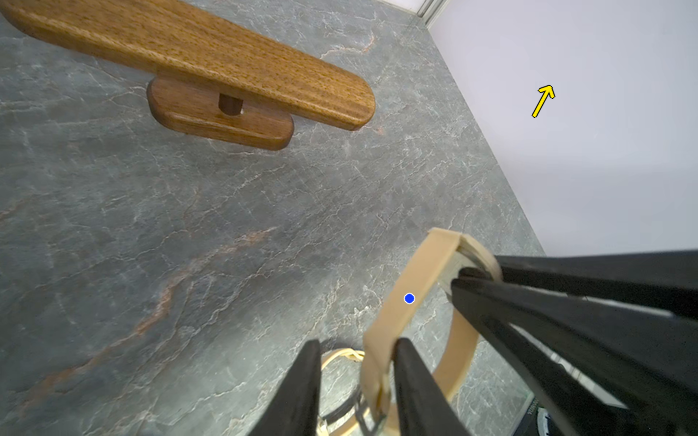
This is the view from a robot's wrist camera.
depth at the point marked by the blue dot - 9 cm
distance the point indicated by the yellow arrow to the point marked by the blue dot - 60 cm
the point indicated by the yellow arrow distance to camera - 48 cm
